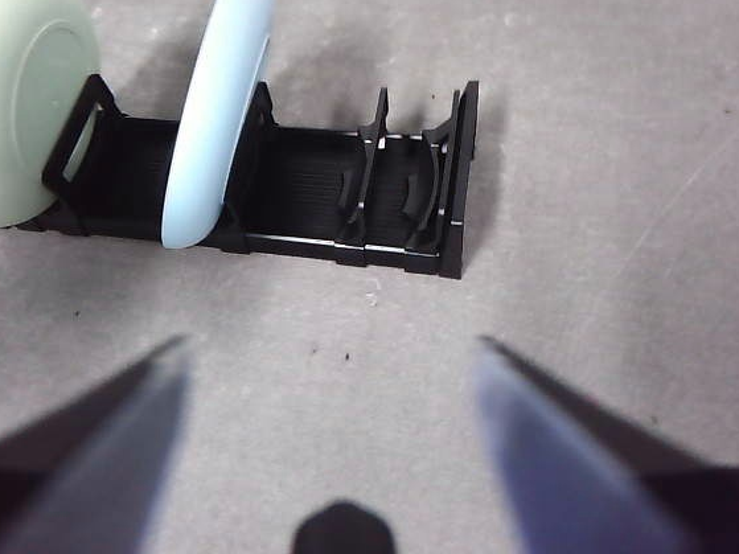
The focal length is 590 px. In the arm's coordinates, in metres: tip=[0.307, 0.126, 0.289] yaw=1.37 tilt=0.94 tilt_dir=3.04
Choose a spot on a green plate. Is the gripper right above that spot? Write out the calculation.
Green plate: at (15, 85)
Going straight down, the gripper lands at: (389, 519)
Offset right in the image ≈ -0.221 m
Offset up in the image ≈ 0.234 m
Image right, in the arm's axes = (cos(yaw), sin(yaw)) = (cos(1.37), sin(1.37)) = (0.199, 0.980)
Image up, in the arm's axes = (-sin(yaw), cos(yaw)) = (-0.980, 0.199)
Move = offset right × image right + offset up × image up = -0.221 × (0.199, 0.980) + 0.234 × (-0.980, 0.199) = (-0.273, -0.170) m
Target = tip + move = (0.307, 0.126) + (-0.273, -0.170) = (0.034, -0.044) m
Length of the move = √((-0.273)² + (-0.170)²) = 0.322 m
Lined up (within 0.02 m)? 0.322 ≥ 0.02, so no
